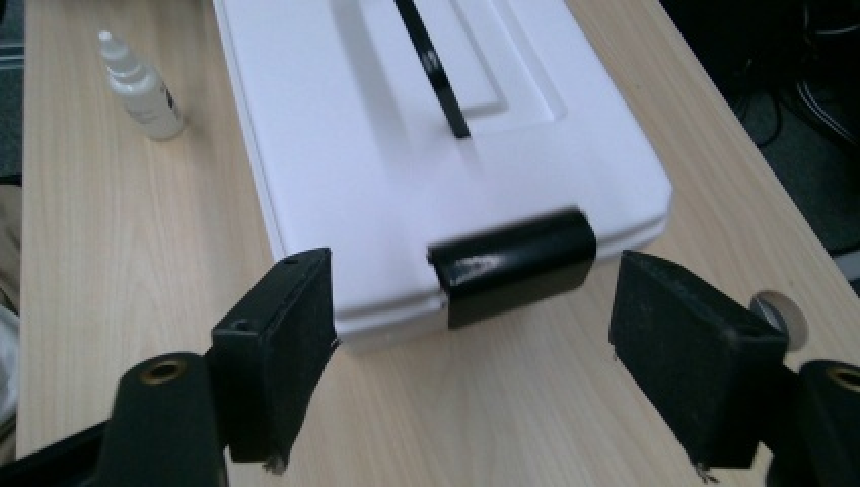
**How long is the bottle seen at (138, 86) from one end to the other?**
8.1 cm

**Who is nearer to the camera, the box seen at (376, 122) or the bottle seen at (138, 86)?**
The box

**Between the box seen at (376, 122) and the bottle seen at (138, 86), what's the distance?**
20.1 cm

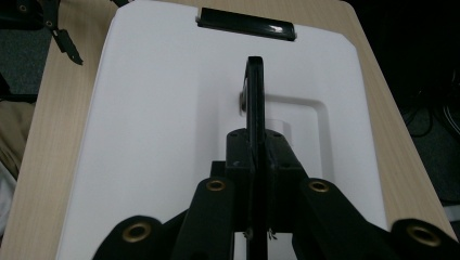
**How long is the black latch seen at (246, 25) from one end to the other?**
6.5 cm

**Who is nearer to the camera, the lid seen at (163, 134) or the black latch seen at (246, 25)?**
The lid

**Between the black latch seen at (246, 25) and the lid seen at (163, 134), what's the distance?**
8.9 cm

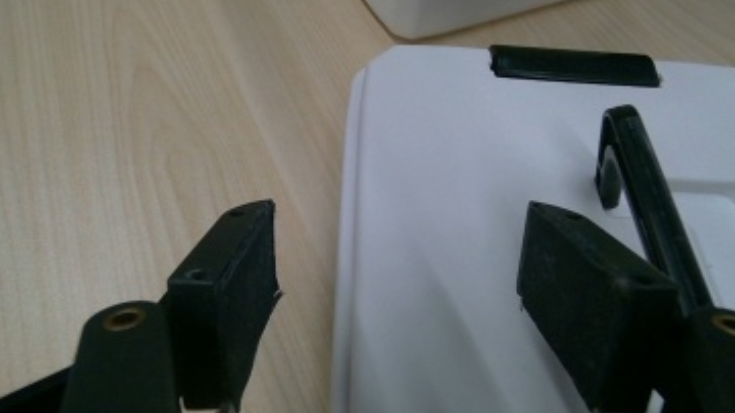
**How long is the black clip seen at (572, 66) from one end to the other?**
7.0 cm

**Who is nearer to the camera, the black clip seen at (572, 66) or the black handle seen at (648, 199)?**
The black handle

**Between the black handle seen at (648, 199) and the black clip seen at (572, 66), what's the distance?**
9.3 cm

